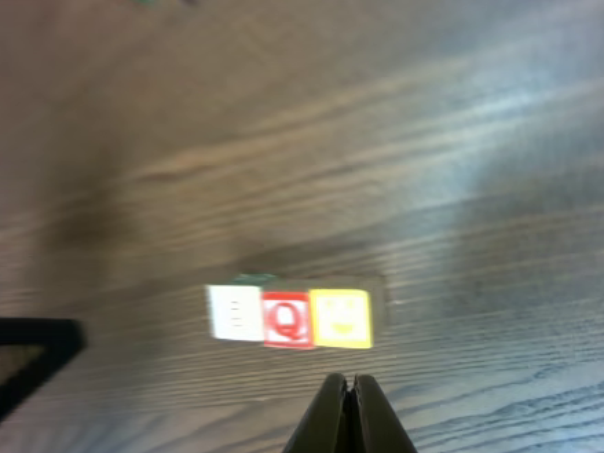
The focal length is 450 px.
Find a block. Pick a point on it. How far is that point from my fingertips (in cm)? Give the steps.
Where the fingertips would meet: pixel (347, 398), depth ≈ 9.5 cm
Block: pixel (234, 299), depth ≈ 24.1 cm
Forward = object depth - fingertip depth = 24.1 - 9.5 = 14.6 cm
Right of the fingertips ≈ -6.1 cm
Down from the fingertips ≈ 0.0 cm
Distance = √(forward² + right² + down²) = √(14.6² + (-6.1)² + 0.0²) = 15.8 cm
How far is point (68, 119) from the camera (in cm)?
30.2
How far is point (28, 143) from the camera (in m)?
0.318
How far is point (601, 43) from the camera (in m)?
0.195
